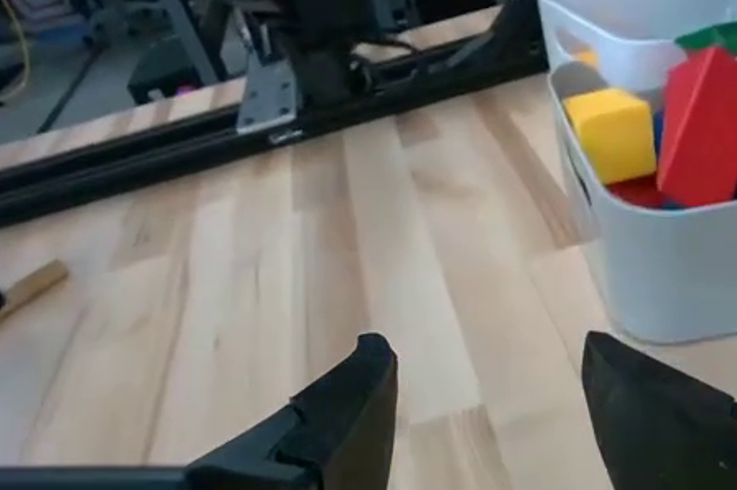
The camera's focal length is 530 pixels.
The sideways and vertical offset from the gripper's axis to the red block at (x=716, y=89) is 9 centimeters right and 5 centimeters up.
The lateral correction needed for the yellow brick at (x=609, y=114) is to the right.
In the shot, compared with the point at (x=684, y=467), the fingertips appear higher.
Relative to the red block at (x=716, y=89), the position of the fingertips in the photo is lower.
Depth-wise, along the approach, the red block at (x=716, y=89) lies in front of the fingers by 11 centimeters.
